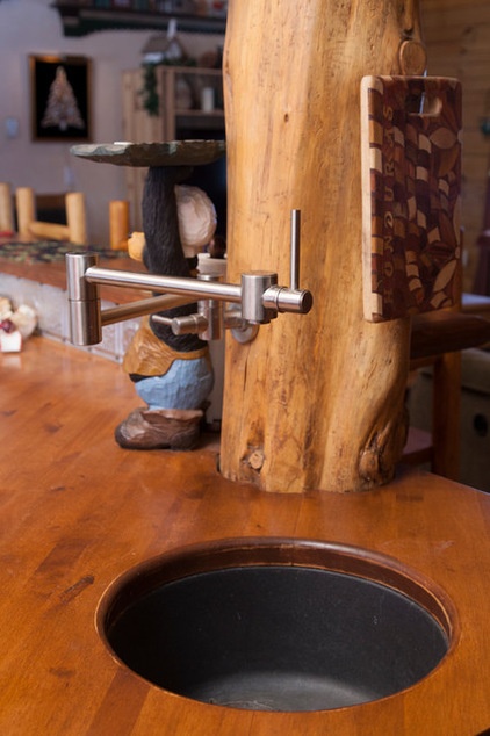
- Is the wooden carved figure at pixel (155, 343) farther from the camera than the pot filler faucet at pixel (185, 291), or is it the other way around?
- the wooden carved figure
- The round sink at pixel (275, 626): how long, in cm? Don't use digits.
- forty-six centimetres
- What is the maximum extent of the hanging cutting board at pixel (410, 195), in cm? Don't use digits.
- thirty-one centimetres
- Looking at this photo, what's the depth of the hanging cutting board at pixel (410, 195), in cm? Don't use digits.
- one hundred seventy-eight centimetres
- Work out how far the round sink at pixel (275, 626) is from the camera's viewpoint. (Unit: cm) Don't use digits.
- one hundred eighty-three centimetres
